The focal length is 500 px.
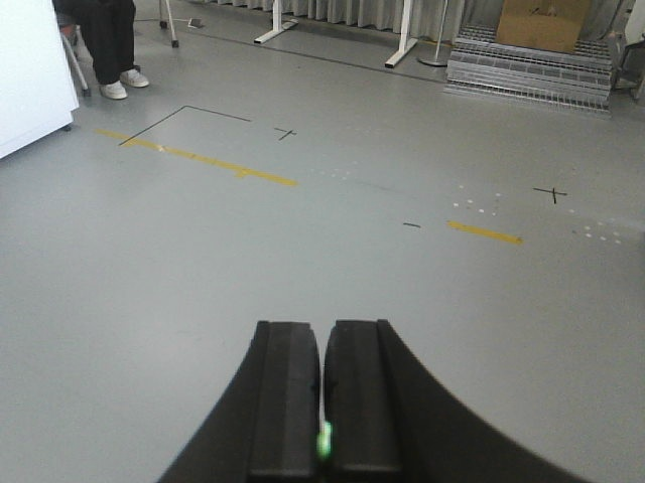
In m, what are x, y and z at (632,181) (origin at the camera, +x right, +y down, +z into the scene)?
(1.415, -0.195, 2.286)

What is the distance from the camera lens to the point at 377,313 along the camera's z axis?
4.993 ft

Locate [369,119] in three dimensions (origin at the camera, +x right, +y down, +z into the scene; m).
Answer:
(0.255, -0.573, 2.702)

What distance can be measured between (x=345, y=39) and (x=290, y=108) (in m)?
1.377

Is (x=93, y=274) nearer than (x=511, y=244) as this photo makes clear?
Yes

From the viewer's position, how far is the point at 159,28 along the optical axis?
3.882 meters

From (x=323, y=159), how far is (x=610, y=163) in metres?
1.392

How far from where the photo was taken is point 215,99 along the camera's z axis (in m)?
2.833

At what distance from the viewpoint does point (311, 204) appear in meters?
2.012

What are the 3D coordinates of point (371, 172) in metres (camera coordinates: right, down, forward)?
(0.221, -0.235, 2.240)

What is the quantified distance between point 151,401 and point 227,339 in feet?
0.852

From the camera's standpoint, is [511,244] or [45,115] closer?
[511,244]

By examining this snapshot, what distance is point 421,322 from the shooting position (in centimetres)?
152.0

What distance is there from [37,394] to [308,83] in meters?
2.342

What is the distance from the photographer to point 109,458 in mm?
1142

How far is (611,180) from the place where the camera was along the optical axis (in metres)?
2.285

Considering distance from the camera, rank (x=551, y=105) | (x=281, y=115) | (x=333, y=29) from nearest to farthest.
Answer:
(x=281, y=115) < (x=551, y=105) < (x=333, y=29)

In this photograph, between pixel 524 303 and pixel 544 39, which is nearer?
pixel 524 303

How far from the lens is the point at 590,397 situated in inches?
52.34

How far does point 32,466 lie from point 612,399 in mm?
1437

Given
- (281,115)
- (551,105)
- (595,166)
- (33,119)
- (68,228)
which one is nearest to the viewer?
(68,228)

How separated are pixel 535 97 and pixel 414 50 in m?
1.034

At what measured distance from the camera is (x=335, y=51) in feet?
11.818
